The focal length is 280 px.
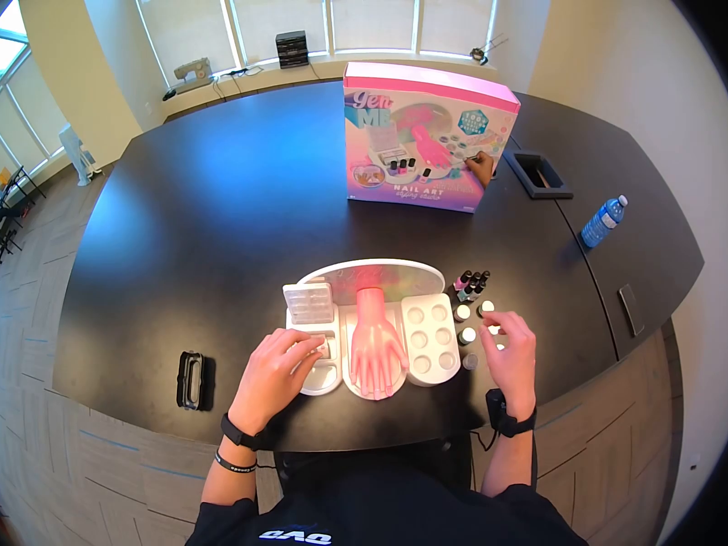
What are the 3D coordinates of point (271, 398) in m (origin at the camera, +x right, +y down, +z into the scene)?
(-0.110, 0.156, 0.306)

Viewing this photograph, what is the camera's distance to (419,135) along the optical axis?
463 mm

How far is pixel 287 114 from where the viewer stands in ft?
5.114

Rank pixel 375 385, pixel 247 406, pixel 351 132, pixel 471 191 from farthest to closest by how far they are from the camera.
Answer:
pixel 471 191
pixel 351 132
pixel 375 385
pixel 247 406

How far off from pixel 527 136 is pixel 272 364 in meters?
1.177

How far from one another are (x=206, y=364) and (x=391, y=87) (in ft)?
1.960

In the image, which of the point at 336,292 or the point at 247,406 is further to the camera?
the point at 336,292

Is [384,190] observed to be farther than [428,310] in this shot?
Yes

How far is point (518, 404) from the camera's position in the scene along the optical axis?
0.314 metres

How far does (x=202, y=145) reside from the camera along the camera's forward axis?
1.574m

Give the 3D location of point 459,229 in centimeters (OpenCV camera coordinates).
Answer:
(23.1, -10.2, 63.8)

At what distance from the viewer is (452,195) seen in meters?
0.595

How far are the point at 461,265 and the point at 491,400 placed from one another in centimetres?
30.9

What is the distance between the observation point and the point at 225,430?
30.4 cm

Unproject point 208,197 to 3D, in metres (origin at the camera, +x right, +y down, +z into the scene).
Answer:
(-1.163, -0.571, 1.816)

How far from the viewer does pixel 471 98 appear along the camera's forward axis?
0.382 metres

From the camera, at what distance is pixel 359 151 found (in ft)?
1.679

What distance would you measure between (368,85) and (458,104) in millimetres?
154

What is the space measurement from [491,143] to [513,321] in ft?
1.081

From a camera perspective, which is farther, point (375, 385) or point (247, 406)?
point (375, 385)

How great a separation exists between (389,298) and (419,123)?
1.046ft

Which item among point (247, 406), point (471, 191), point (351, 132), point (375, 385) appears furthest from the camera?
point (471, 191)

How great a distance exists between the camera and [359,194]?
2.027 ft
